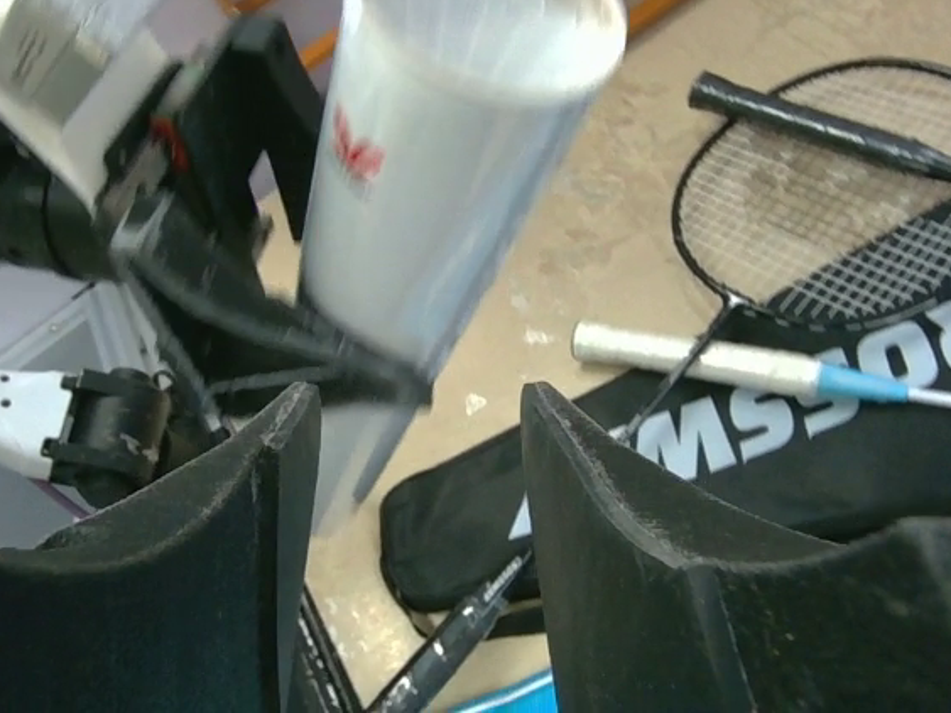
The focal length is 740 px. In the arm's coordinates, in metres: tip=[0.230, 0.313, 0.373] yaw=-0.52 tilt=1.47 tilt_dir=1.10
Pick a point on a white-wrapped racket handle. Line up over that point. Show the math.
White-wrapped racket handle: at (733, 365)
Where the gripper would land: (649, 646)
Error right in the image ≈ 0.081 m
Error up in the image ≈ 0.162 m
Image right, in the arm's axes = (cos(yaw), sin(yaw)) = (cos(-0.52), sin(-0.52)) = (0.868, -0.497)
Image up, in the arm's axes = (-sin(yaw), cos(yaw)) = (0.497, 0.868)
Move = error right * image right + error up * image up = 0.081 * (0.868, -0.497) + 0.162 * (0.497, 0.868) = (0.151, 0.100) m
Goal = tip + move = (0.230, 0.313) + (0.151, 0.100) = (0.381, 0.413) m
Length of the move = sqrt(0.151^2 + 0.100^2) = 0.181 m
Lined up before the move (within 0.02 m)? 0.181 >= 0.02, so no
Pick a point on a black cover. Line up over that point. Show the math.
Black cover: at (889, 463)
Where the gripper would land: (649, 646)
Error right in the image ≈ 0.152 m
Error up in the image ≈ 0.091 m
Image right, in the arm's axes = (cos(yaw), sin(yaw)) = (cos(-0.52), sin(-0.52)) = (0.868, -0.497)
Image up, in the arm's axes = (-sin(yaw), cos(yaw)) = (0.497, 0.868)
Move = error right * image right + error up * image up = 0.152 * (0.868, -0.497) + 0.091 * (0.497, 0.868) = (0.177, 0.003) m
Goal = tip + move = (0.230, 0.313) + (0.177, 0.003) = (0.407, 0.316) m
Length of the move = sqrt(0.177^2 + 0.003^2) = 0.177 m
Lined up before the move (within 0.02 m)? 0.177 >= 0.02, so no
